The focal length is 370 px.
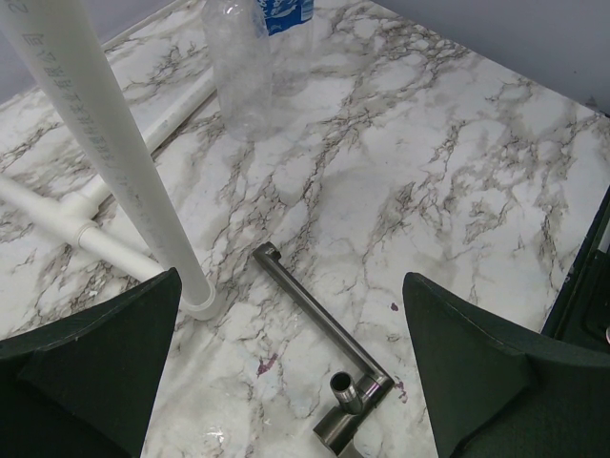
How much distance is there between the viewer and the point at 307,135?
0.509 metres

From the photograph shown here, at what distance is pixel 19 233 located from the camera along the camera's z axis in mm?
420

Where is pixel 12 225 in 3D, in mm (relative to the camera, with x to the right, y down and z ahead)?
(-339, -9, 424)

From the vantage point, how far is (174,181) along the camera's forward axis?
0.463 metres

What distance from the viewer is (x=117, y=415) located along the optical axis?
101mm

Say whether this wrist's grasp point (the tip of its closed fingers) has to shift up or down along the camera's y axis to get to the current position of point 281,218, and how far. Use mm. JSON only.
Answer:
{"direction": "up", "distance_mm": 37}

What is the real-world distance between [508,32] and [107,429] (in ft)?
2.411

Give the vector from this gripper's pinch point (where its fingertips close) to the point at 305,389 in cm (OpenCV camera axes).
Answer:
(0.4, 13.2, 21.1)

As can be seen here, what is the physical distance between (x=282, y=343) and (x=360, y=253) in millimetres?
135

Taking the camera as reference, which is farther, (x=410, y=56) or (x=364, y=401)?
(x=410, y=56)

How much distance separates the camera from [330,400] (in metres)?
0.357

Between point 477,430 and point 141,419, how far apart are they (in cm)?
9.6

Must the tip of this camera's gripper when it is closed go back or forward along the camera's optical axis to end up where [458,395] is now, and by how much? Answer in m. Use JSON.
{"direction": "back", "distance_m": 0.054}

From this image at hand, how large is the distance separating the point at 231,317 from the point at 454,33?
61.0 centimetres

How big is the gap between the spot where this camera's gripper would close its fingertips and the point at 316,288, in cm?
26.3

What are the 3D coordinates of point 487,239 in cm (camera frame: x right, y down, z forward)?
(21.6, 0.6, 44.9)

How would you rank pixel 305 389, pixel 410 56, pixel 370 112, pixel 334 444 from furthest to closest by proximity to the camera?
pixel 410 56 > pixel 370 112 > pixel 305 389 > pixel 334 444

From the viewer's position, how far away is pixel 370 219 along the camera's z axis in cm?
45.2

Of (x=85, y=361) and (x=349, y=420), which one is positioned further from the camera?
(x=349, y=420)

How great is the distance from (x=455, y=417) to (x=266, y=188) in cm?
39.3

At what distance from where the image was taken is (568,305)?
412 mm

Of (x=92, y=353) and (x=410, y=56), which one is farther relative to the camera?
(x=410, y=56)

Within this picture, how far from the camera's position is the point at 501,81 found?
0.581m

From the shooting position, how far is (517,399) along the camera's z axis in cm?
6.9

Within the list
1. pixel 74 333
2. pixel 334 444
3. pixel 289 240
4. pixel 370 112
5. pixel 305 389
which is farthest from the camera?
pixel 370 112

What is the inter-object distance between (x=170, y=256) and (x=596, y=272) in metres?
0.468

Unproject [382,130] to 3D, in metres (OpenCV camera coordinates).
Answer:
(0.104, -0.144, 0.520)
